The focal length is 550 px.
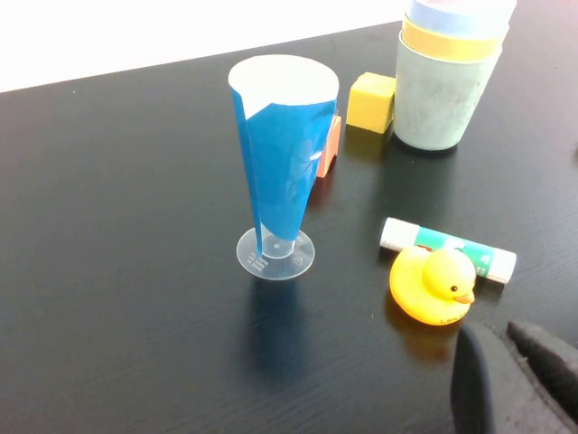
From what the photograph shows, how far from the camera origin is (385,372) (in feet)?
0.995

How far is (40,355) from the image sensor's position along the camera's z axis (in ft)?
0.983

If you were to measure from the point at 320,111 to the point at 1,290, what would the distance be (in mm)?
221

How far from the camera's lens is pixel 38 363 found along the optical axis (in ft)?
0.970

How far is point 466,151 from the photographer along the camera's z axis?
49.1cm

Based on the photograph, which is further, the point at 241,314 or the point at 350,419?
the point at 241,314

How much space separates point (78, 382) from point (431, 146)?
1.077 feet

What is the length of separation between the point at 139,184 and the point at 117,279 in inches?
4.06

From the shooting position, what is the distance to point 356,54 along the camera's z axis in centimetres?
65.5

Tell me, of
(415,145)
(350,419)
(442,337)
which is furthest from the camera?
(415,145)

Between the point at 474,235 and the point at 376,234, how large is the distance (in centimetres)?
7.2

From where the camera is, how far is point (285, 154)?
29.1 centimetres

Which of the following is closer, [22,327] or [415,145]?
[22,327]

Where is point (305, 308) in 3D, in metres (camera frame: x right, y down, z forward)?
(0.009, 0.053, 0.336)

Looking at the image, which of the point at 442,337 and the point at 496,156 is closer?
the point at 442,337

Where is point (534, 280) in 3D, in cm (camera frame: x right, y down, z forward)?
(16.1, 3.8, 36.6)

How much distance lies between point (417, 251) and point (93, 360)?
0.658ft

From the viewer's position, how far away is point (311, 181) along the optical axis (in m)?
0.323

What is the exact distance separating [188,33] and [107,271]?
35.5 centimetres

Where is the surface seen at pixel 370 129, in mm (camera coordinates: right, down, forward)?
(73, -86, 506)

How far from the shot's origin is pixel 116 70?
0.592 m

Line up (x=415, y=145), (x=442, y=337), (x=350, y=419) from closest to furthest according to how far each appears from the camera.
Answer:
1. (x=350, y=419)
2. (x=442, y=337)
3. (x=415, y=145)

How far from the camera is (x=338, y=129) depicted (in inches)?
17.65
